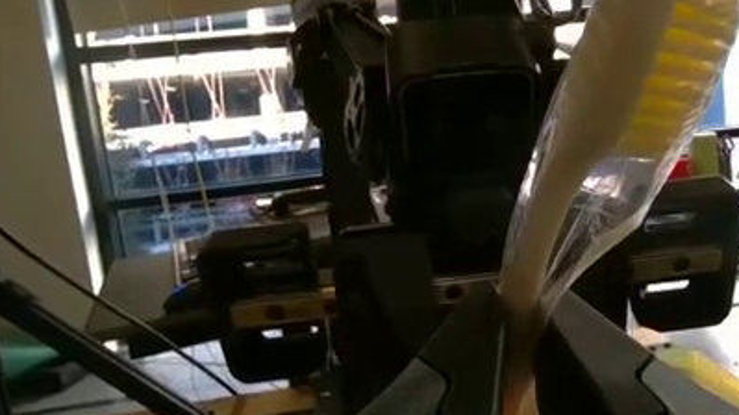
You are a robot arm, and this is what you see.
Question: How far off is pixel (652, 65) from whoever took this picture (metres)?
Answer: About 0.075 m.

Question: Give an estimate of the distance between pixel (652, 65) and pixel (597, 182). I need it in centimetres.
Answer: About 1.8 cm.

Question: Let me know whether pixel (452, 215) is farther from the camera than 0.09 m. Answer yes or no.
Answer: Yes.

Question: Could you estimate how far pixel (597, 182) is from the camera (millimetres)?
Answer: About 83 mm.

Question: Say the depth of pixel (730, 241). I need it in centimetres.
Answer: About 19.2 cm.

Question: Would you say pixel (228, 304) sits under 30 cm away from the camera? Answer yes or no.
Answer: Yes.

